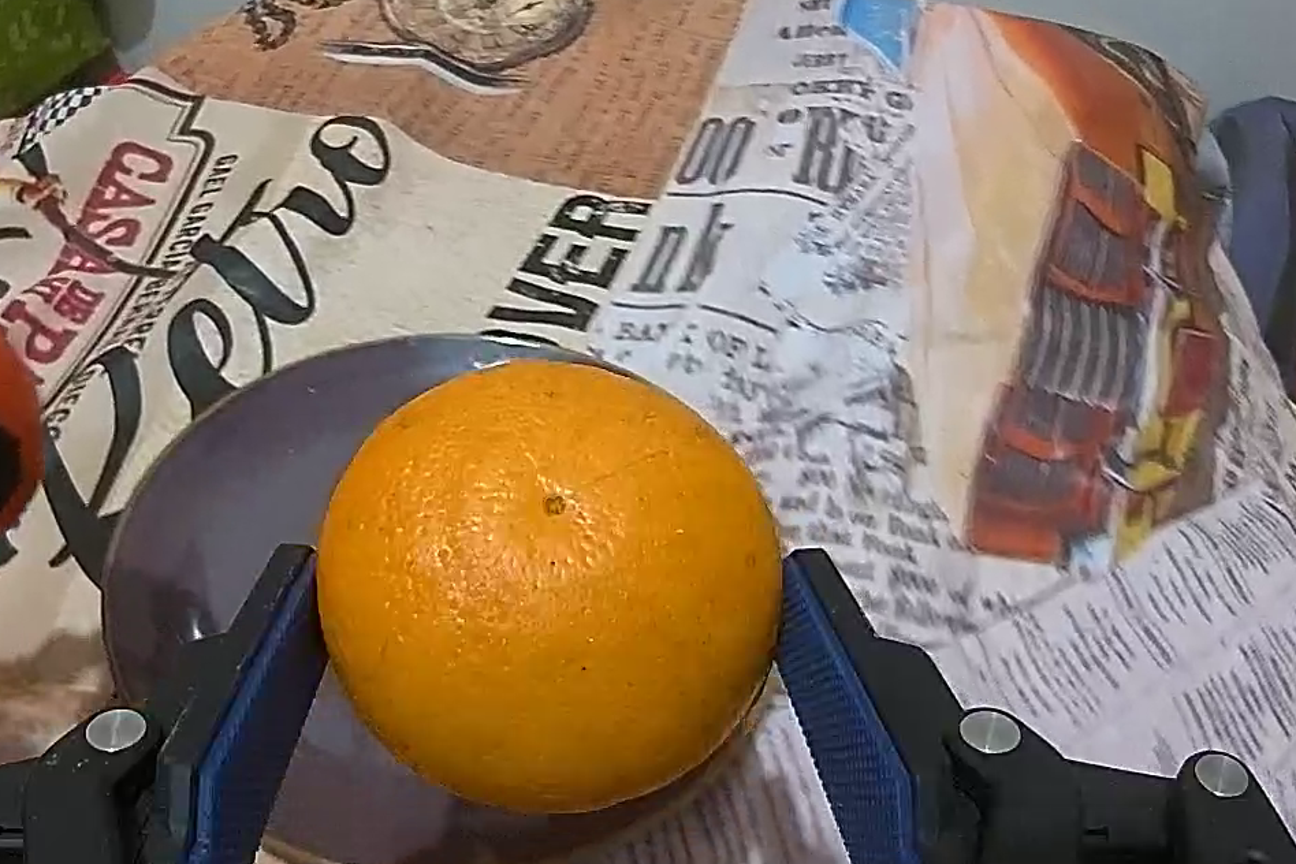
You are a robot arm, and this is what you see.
<question>Suppose the fingers open to 3.8 cm. Is the small orange at x=551, y=559 too wide to slip between them?</question>
<answer>yes</answer>
<question>Horizontal position check: is the small orange at x=551, y=559 right or left of the dark round plate at x=246, y=479 in the image?</question>
<answer>right</answer>
<question>Does the dark round plate at x=246, y=479 have to move farther from or closer to the camera to get to the small orange at x=551, y=559?</question>
<answer>closer</answer>
